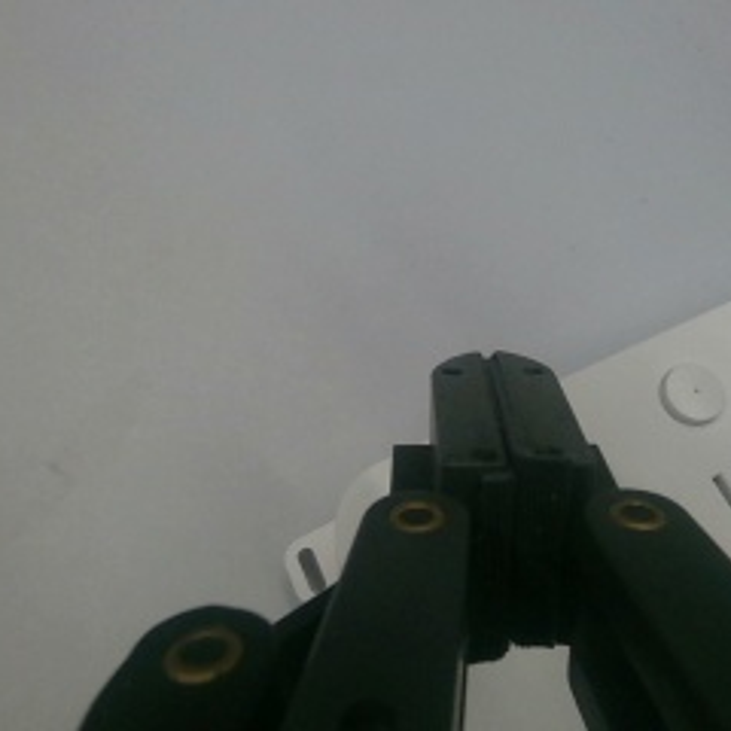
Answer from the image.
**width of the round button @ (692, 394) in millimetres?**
14 mm

